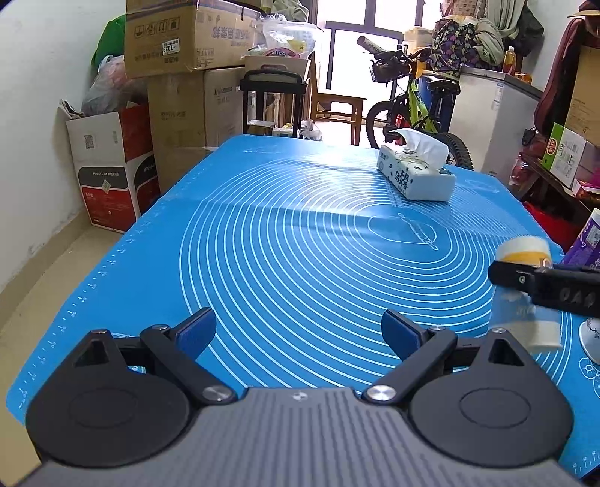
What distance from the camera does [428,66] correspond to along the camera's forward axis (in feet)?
5.576

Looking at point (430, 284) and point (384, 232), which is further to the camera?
point (384, 232)

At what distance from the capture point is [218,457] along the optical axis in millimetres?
39

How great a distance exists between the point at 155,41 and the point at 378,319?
83.4 cm

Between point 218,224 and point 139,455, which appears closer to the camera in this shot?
point 139,455

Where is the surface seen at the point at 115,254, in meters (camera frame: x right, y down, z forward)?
(-0.208, 0.011, 0.264)

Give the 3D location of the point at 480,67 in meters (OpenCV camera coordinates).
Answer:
(1.221, -1.210, 1.324)

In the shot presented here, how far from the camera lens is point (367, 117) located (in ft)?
5.527

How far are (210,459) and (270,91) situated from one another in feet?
2.840

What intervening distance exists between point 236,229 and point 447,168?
1.707ft

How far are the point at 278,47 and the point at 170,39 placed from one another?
33.1 centimetres

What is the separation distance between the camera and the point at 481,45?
3.818ft

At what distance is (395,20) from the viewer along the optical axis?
2114 mm

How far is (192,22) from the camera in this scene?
0.506 metres

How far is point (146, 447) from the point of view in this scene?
3.7 cm

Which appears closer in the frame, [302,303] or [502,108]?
[302,303]

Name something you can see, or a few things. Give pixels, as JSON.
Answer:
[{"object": "blown-out window", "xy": [359, 49]}]

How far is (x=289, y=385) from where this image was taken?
175 millimetres
